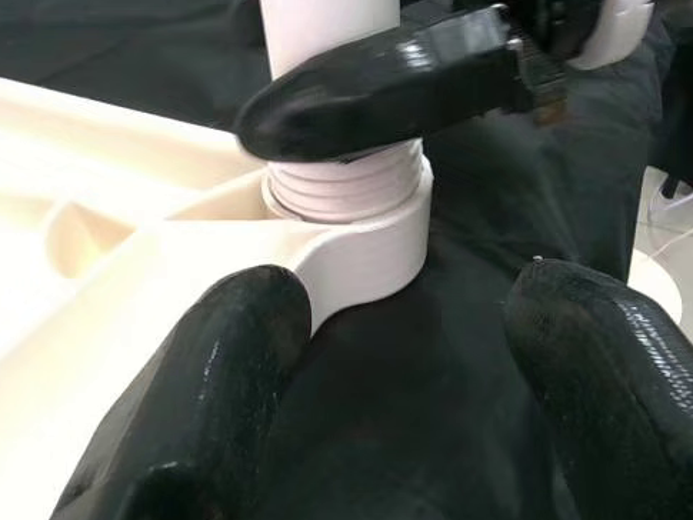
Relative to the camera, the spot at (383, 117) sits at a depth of 0.136 m.
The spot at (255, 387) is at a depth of 0.073 m.
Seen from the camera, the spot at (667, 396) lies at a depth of 0.060 m.
